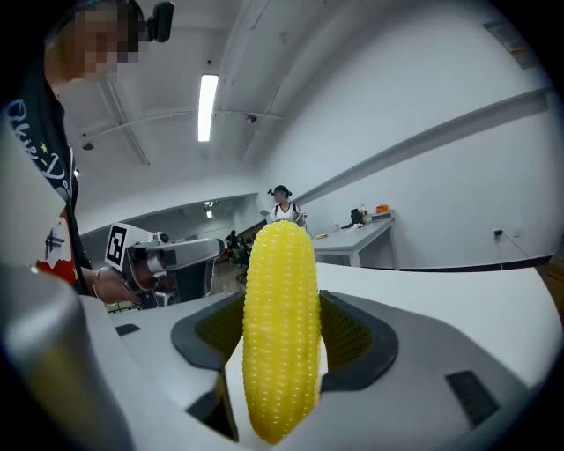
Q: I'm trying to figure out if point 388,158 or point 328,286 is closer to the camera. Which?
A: Point 328,286.
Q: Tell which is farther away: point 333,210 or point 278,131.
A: Point 278,131.
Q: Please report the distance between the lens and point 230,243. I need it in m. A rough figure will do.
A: 4.7 m.
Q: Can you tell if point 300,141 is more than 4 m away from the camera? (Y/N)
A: N.
